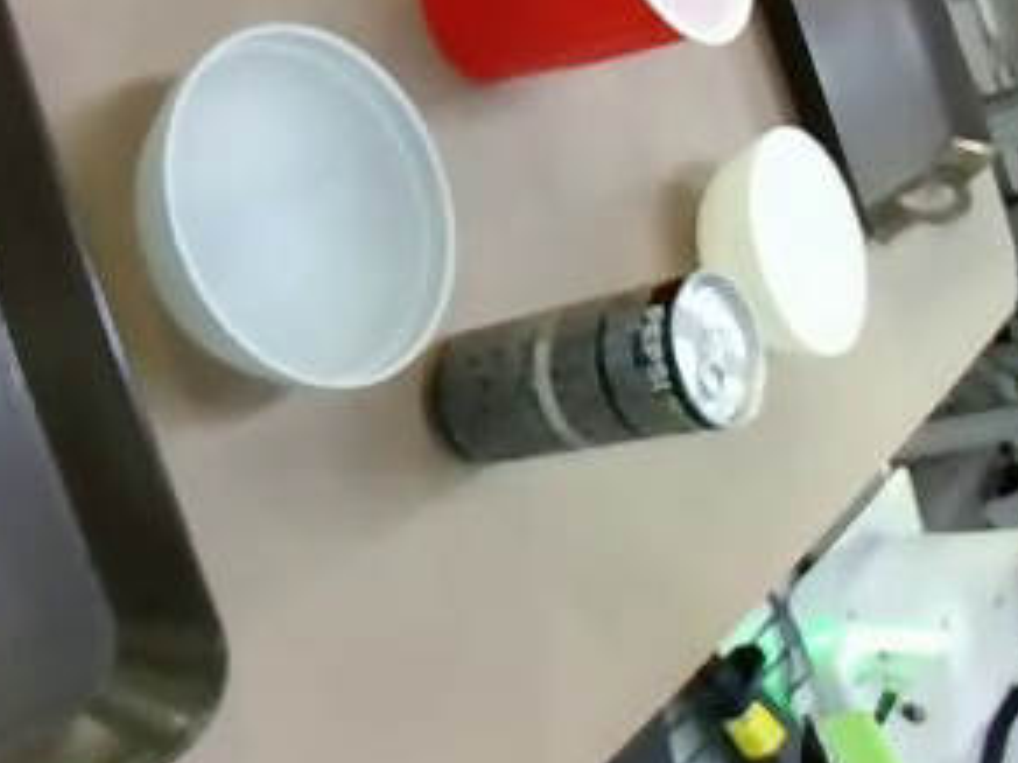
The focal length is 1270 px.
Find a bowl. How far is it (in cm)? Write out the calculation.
Location: (295, 204)
Edges: (295, 26), (295, 383)
Size in pixels = 383 - 26 = 357 px
Real size ≈ 11.8 cm
Depth = focal length · real size / size in pixels = 1270 · 11.8 / 357 = 42.0 cm
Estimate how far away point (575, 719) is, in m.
0.510
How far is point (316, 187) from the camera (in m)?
0.428
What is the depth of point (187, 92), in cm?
37.1
